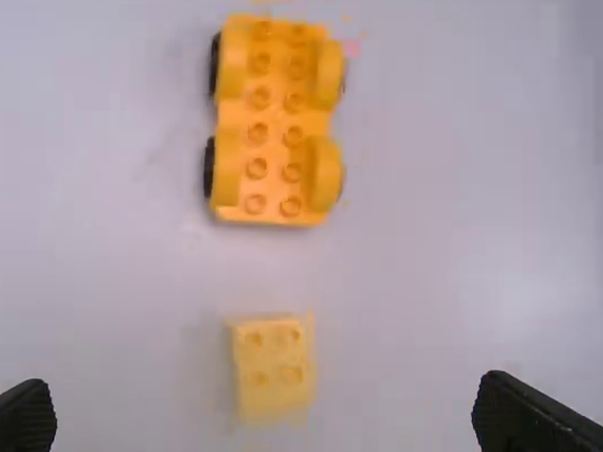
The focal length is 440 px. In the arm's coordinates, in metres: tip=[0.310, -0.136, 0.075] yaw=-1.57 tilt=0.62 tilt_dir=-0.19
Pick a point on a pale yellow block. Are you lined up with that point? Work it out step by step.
Pale yellow block: pixel (272, 367)
Spot straight below the gripper: (236, 354)
Offset right in the image ≈ 0.016 m
Offset up in the image ≈ -0.005 m
Image right, in the arm's axes = (cos(yaw), sin(yaw)) = (cos(-1.57), sin(-1.57)) = (0.001, -1.000)
Image up, in the arm's axes = (-sin(yaw), cos(yaw)) = (1.000, 0.001)
Move = offset right · image right + offset up · image up = 0.016 · (0.001, -1.000) + (-0.005) · (1.000, 0.001) = (-0.005, -0.016) m
Target = tip + move = (0.310, -0.136) + (-0.005, -0.016) = (0.305, -0.152) m
Distance to move = √((-0.005)² + (-0.016)²) = 0.017 m
Lined up (within 0.02 m)? 0.017 < 0.02, so yes
